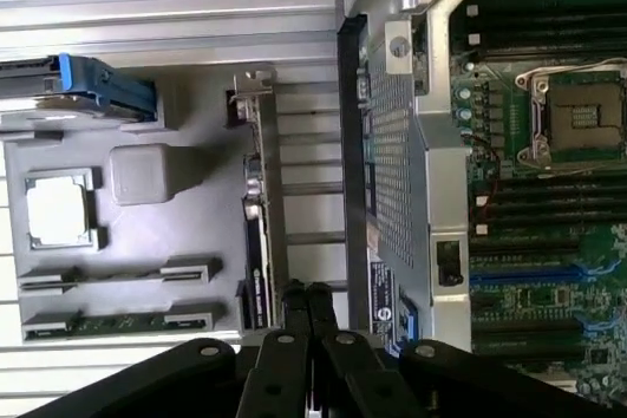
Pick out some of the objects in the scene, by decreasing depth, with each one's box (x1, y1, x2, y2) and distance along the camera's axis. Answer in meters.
- gray foam tray: [6, 70, 253, 331], 0.361 m
- gray plastic block: [110, 144, 202, 205], 0.224 m

